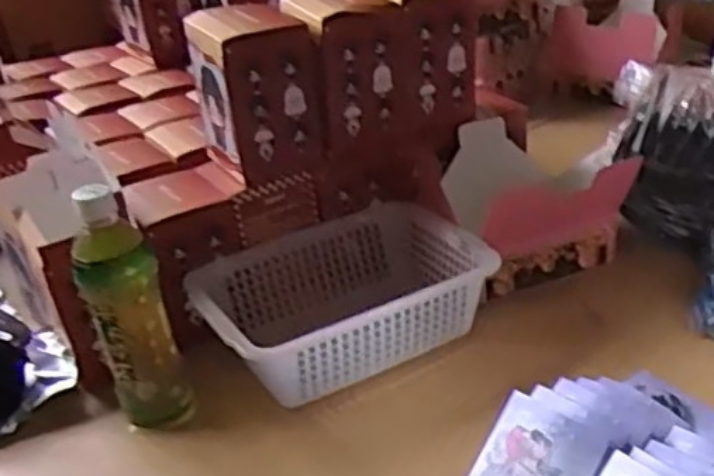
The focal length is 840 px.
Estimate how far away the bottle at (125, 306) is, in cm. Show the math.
Opposite edges: (87, 185), (168, 429)
True size: about 22.5 cm
Size in the image = sqrt((168 - 87)^2 + (429 - 185)^2) = 257 px
Distance from the camera = focal length * true size / size in the image = 840 * 22.5 / 257 = 73.5 cm
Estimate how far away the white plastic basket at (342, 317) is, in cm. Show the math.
Opposite edges: (226, 345), (485, 242)
True size: about 27.9 cm
Size in the image = sqrt((485 - 226)^2 + (345 - 242)^2) = 279 px
Distance from the camera = focal length * true size / size in the image = 840 * 27.9 / 279 = 84.0 cm
